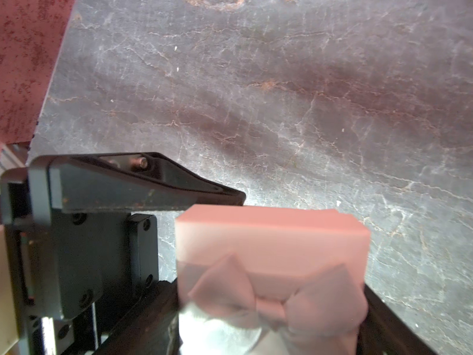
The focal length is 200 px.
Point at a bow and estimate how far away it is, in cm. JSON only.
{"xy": [337, 305], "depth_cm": 7.0}
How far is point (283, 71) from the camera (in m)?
0.25
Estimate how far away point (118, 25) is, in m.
0.33
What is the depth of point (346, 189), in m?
0.23
